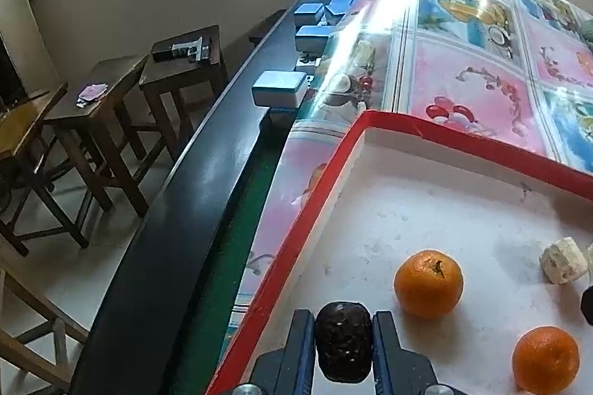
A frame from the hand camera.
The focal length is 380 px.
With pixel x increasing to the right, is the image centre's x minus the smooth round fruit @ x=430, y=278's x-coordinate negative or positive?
negative
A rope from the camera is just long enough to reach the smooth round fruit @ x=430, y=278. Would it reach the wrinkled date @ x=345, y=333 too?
yes
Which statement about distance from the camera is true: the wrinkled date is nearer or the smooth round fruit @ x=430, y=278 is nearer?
the wrinkled date is nearer
